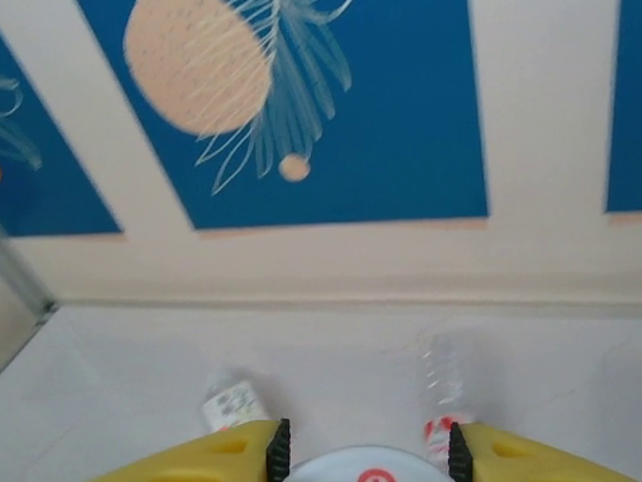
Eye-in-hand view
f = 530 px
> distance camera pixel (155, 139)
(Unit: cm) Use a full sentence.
The distance from the camera to pixel (155, 139) is 68.7cm.
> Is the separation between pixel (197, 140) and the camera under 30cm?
No.
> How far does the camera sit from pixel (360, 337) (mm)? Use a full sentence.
Seen from the camera, pixel (360, 337) lies at a depth of 694mm.
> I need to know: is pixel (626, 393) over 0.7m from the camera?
No.
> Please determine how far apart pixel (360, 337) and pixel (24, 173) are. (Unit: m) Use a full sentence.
The 3D distance between pixel (360, 337) and pixel (24, 173) comes to 0.541m.
